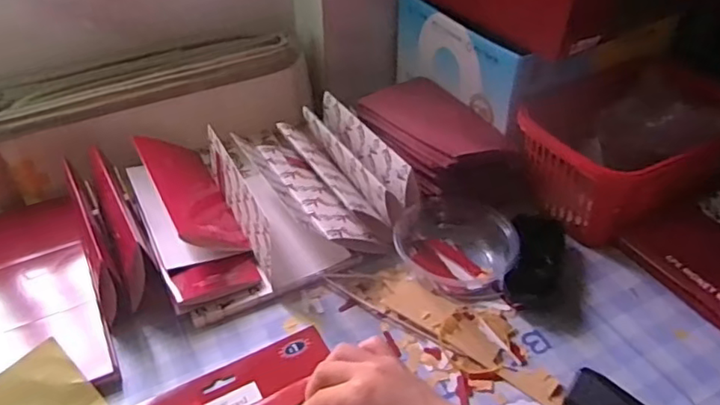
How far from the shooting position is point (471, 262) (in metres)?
0.583

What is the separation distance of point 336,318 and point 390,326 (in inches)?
1.99

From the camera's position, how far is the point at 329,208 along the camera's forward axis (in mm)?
598

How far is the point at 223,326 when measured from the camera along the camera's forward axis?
0.545 metres

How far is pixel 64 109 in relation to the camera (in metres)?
0.635

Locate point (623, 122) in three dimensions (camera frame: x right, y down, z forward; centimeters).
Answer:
(26.8, -8.2, 61.2)

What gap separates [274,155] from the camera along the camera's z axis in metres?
0.657

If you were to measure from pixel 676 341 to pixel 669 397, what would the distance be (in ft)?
0.202

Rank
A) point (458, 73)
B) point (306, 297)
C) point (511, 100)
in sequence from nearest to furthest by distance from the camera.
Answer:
point (306, 297) → point (511, 100) → point (458, 73)

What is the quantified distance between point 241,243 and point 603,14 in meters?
0.424

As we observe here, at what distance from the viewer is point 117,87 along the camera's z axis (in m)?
0.661

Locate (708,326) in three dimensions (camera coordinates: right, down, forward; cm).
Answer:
(30.8, 11.0, 53.7)

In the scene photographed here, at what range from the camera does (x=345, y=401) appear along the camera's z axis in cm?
41.7

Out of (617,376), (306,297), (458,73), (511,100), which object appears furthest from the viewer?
(458,73)

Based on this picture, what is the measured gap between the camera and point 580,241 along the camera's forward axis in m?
0.616

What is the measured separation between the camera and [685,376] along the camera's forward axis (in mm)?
501

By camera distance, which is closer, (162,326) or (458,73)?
(162,326)

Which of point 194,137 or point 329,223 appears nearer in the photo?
point 329,223

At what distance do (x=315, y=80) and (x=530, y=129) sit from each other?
1.048ft

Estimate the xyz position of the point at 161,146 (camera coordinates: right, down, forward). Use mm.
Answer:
(-225, -63, 659)

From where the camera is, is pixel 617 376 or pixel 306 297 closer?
pixel 617 376

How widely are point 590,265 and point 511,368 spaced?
0.150 m

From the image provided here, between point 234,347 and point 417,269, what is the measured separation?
18.8 centimetres
